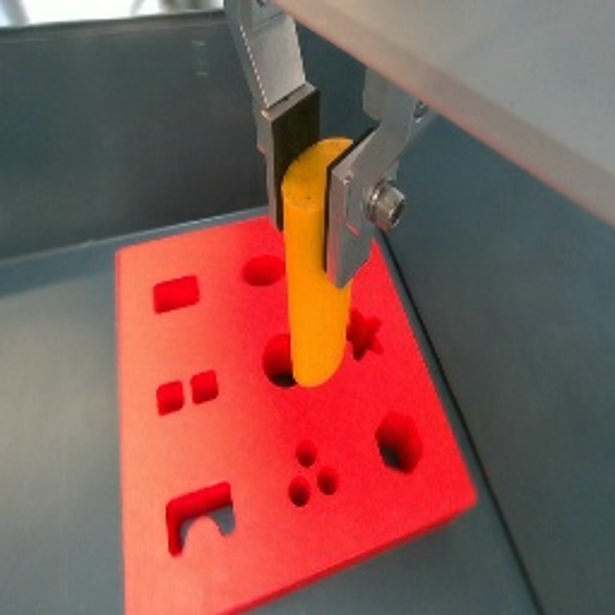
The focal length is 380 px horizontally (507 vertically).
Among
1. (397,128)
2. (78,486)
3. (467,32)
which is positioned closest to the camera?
(467,32)

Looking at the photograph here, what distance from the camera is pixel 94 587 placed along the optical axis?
25.9 centimetres

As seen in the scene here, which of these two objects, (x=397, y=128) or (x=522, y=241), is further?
(x=522, y=241)

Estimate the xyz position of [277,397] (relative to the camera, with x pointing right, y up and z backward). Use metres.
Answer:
(-0.017, -0.050, -0.277)

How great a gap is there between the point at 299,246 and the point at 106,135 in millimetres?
287

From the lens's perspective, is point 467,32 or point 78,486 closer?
point 467,32

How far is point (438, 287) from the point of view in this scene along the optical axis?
1.196ft

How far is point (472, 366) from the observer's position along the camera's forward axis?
0.330 m

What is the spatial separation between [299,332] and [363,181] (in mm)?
82

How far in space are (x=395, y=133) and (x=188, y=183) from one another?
0.327m

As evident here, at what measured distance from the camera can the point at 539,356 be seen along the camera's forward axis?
29.5cm

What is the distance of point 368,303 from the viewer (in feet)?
1.051

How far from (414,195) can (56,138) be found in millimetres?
347

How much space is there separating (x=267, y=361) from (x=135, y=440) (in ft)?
0.350

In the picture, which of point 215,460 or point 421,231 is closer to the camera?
point 215,460

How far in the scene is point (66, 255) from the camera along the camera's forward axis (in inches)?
14.88

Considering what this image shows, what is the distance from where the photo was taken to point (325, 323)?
0.175 metres

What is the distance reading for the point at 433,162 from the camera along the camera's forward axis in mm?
389

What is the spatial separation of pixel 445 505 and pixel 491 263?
0.170 m

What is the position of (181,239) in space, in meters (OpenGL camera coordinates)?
(-0.107, 0.046, -0.335)

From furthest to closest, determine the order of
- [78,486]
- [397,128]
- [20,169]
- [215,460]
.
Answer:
1. [20,169]
2. [78,486]
3. [215,460]
4. [397,128]

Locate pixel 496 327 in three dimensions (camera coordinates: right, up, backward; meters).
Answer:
(0.169, -0.013, -0.322)

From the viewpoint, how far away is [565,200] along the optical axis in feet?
0.991
